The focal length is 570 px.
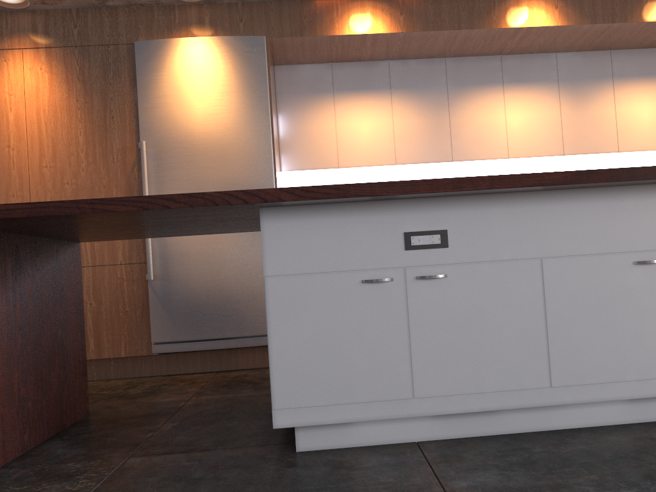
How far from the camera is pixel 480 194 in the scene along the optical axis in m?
2.12

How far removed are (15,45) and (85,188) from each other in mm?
1149

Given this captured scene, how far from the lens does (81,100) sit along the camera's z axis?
13.5 ft

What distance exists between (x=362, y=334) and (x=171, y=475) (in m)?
0.82

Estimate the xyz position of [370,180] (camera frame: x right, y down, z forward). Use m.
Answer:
(0.16, -0.69, 5.01)

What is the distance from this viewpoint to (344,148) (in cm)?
477

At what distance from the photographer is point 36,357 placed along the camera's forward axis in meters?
2.49

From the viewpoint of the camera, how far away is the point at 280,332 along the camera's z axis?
6.77ft

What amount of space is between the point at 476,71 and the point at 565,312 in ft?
10.8

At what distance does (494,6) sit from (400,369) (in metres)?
3.35

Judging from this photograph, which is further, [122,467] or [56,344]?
[56,344]

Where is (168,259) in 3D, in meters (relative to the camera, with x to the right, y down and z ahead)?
(-1.32, 0.01, 4.07)

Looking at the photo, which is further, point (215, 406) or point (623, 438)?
point (215, 406)

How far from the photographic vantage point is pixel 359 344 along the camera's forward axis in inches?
81.7

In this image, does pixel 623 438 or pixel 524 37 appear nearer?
pixel 623 438

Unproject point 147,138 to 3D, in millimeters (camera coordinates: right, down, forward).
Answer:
(-1479, -870, 4100)

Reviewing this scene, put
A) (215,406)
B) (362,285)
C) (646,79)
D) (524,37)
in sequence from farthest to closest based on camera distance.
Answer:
(646,79) → (524,37) → (215,406) → (362,285)

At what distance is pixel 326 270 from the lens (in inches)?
81.8

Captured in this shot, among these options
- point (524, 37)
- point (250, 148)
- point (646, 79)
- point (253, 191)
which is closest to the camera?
point (253, 191)

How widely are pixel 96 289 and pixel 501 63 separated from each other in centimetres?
374

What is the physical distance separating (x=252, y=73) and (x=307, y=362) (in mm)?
2770

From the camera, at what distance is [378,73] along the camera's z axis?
4.81 meters

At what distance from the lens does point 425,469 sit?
1.84 metres
